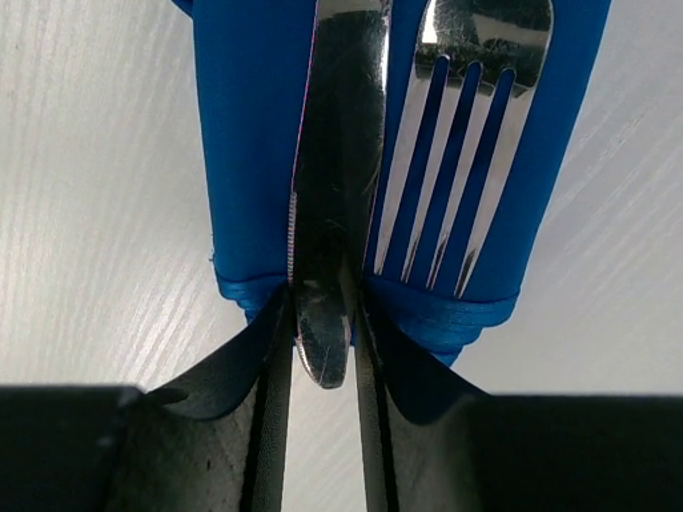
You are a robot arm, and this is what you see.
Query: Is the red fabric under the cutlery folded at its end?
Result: The fabric under the cutlery is actually blue, and it does look folded at its end.
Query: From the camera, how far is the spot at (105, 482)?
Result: 3.1cm.
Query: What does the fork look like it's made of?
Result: Shiny metal
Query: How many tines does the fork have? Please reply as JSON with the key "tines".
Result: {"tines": 4}
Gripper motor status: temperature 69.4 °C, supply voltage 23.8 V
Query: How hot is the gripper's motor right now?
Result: The gripper motor is at 69.4 °C.
